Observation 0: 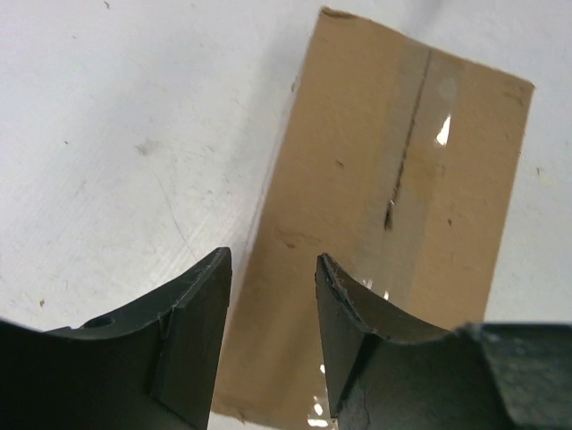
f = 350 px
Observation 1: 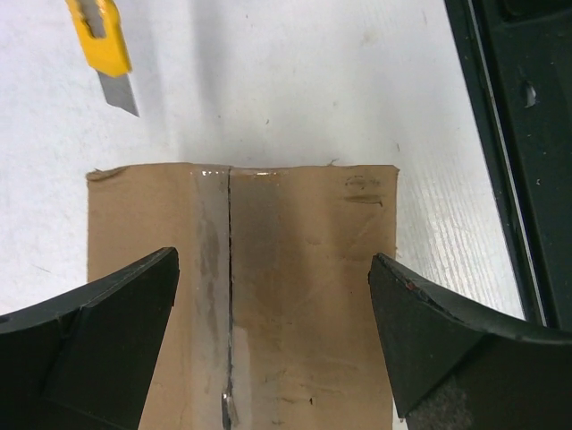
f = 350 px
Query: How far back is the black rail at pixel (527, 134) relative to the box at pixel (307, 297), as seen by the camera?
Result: Roughly 0.077 m.
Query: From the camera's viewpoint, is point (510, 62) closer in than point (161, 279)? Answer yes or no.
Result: No.
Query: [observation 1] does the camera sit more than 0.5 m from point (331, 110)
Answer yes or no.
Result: No.
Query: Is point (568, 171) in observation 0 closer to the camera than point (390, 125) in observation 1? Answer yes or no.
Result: No.
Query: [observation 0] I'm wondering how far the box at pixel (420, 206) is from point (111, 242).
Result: Roughly 0.246 m.
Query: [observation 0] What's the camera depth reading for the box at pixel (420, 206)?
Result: Roughly 0.229 m.
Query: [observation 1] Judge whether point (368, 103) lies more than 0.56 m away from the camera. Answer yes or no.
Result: No.
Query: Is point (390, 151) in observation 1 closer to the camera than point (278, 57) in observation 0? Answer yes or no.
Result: Yes.
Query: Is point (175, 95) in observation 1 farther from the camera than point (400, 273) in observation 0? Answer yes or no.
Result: Yes.
